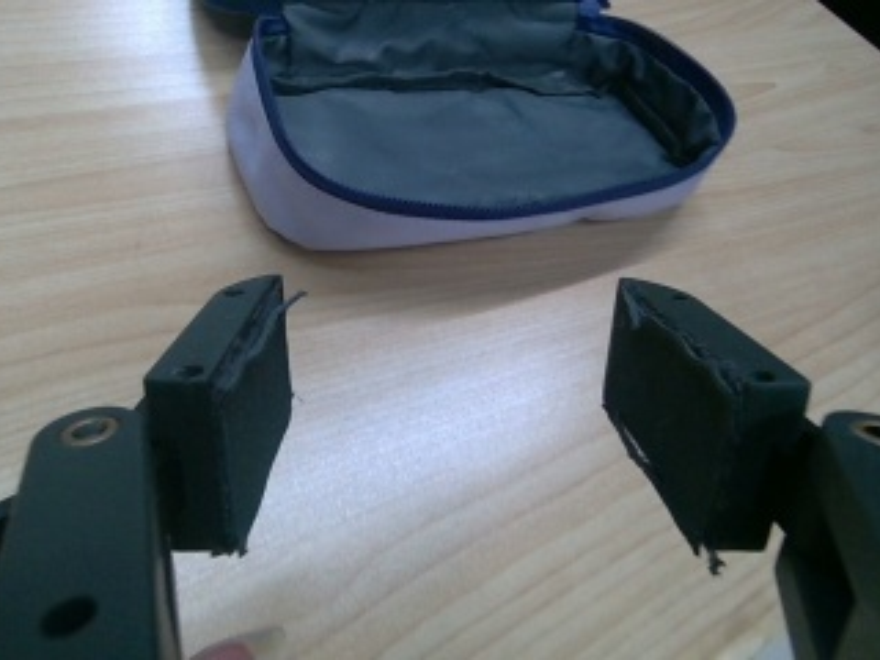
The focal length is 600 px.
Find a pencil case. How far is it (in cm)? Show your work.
Location: (477, 125)
Edge pixels: (226, 125), (735, 125)
Size in the image = 735 - 226 = 509 px
Physical size ~ 22.1 cm
Distance = focal length * physical size / size in the image = 600 * 22.1 / 509 = 26.1 cm
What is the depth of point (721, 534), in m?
0.08
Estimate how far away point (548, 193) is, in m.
0.27
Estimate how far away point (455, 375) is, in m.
0.22
